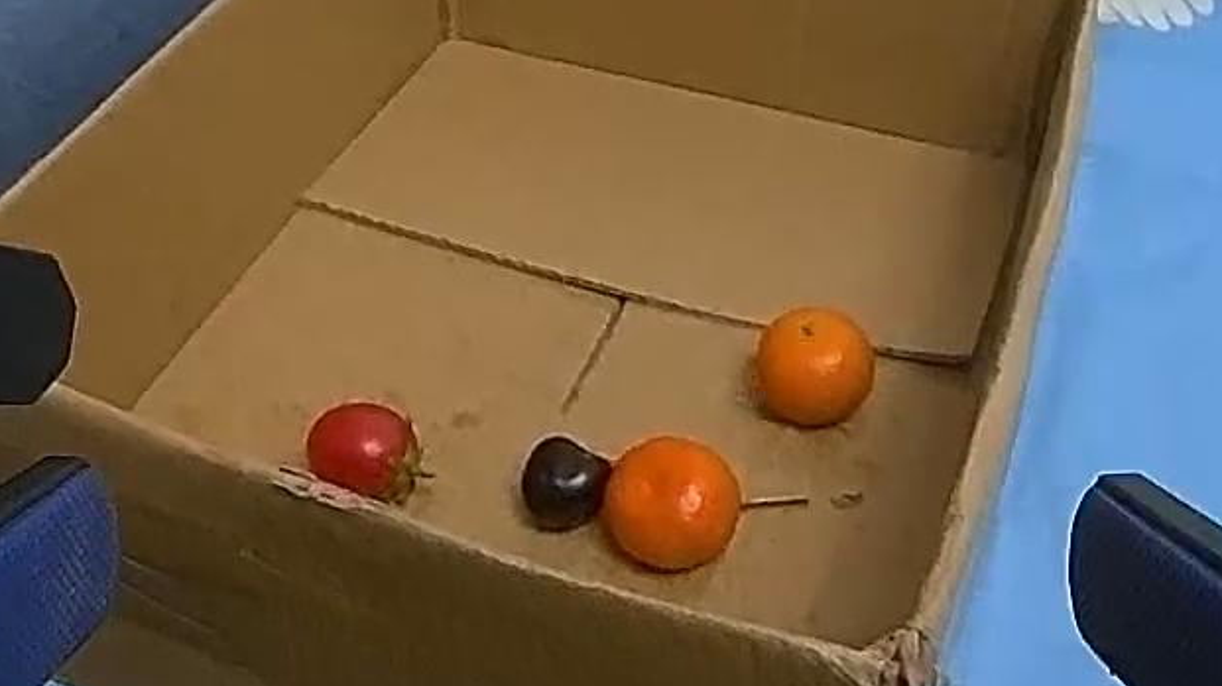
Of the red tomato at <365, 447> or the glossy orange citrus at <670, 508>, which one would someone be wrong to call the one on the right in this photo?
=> the red tomato
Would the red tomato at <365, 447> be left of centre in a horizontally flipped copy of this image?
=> no
